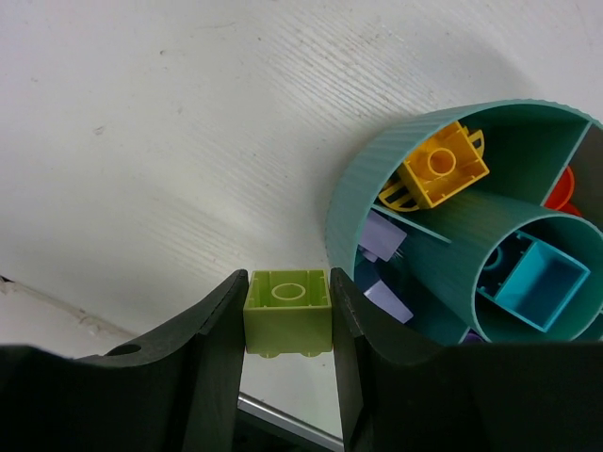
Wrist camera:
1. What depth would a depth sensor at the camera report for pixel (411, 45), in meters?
0.232 m
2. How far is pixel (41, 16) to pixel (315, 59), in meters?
0.156 m
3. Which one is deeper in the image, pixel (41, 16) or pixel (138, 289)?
pixel (138, 289)
